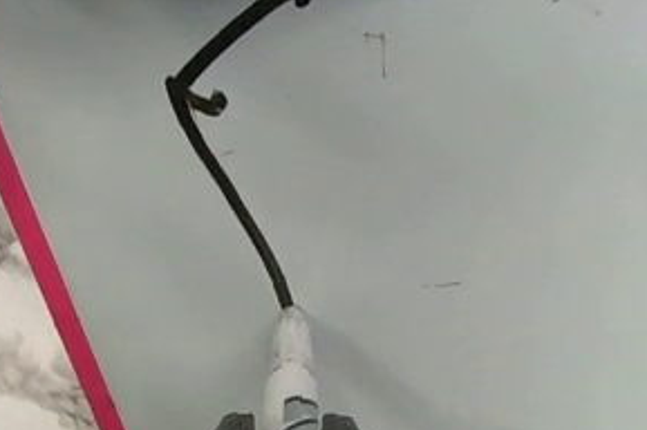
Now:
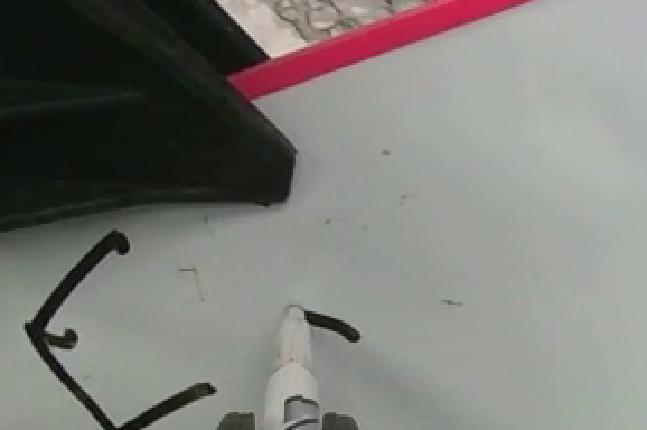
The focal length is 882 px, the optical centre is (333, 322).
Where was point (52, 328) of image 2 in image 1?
[199, 87]
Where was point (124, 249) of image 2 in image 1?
[303, 0]
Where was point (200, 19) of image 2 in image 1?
out of view
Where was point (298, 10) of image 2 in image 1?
out of view
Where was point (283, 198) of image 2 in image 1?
out of view
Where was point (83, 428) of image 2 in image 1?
[212, 213]
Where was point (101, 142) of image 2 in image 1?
out of view
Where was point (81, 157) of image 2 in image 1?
out of view
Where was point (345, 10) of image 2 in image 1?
out of view
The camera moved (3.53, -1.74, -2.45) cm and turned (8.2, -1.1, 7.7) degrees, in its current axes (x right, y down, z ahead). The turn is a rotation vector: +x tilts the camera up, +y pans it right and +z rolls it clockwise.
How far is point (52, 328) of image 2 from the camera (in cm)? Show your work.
Match in image 1: (199, 87)
Lens distortion: small
Corrected for the turn = (199, 87) rotated by (-8.2, 1.1, -7.7) degrees = (198, 236)
Shift in x = 198 - 52 = 146 px
Pixels from centre = 198 - 333 = -135 px
Depth = (focal length * move right - pixels from centre * move ahead) / shift = (882 * 3.53 - (-135) * (-2.45)) / 146 = (3113.46 - 330.75) / 146 = 2782.71 / 146 = 19.1 cm
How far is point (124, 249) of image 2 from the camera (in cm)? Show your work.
Match in image 1: (303, 0)
Lens distortion: small
Corrected for the turn = (303, 0) rotated by (-8.2, 1.1, -7.7) degrees = (288, 142)
Shift in x = 288 - 124 = 164 px
Pixels from centre = 288 - 333 = -45 px
Depth = (focal length * move right - pixels from centre * move ahead) / shift = (882 * 3.53 - (-45) * (-2.45)) / 164 = (3113.46 - 110.25) / 164 = 3003.21 / 164 = 18.3 cm
